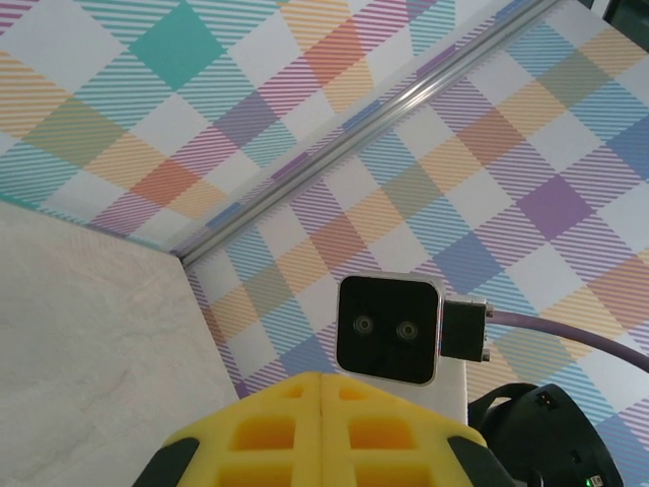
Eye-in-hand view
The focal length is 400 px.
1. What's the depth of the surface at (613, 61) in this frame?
707 mm
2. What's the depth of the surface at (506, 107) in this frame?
751 mm
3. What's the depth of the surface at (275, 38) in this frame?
551 mm
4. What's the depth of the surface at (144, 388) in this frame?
528 mm
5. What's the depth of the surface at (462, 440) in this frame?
61 mm
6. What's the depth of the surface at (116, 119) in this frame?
525 mm
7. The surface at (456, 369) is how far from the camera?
158 mm
